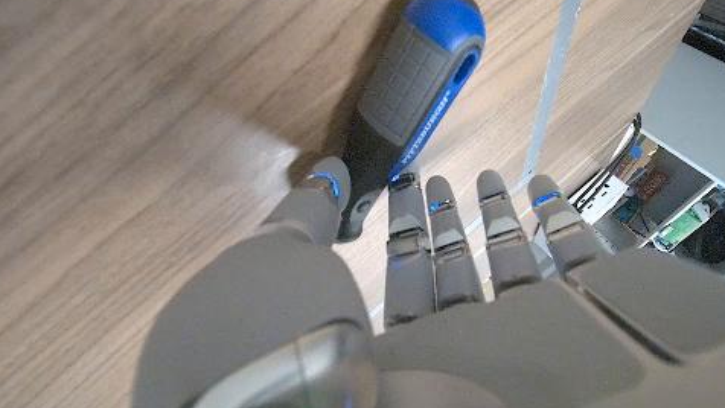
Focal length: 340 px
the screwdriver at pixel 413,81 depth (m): 0.13
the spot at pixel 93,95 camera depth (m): 0.10
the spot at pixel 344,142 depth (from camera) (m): 0.16
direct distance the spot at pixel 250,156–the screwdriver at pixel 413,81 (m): 0.07
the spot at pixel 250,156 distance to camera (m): 0.14
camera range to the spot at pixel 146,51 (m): 0.10
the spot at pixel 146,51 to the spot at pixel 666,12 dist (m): 0.39
